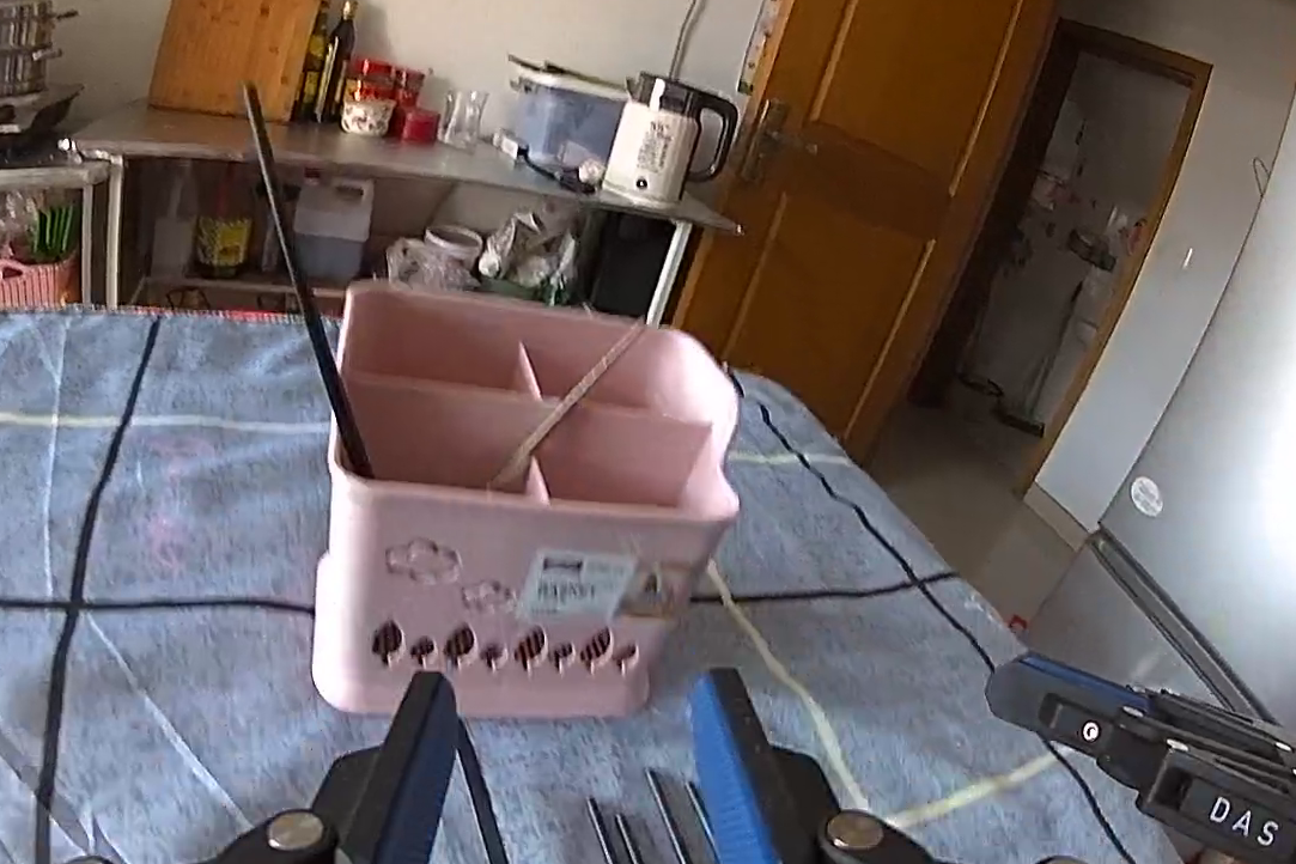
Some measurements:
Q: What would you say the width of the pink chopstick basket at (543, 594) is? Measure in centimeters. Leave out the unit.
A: 13.8
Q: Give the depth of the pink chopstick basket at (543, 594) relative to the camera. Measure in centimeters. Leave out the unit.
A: 26.7
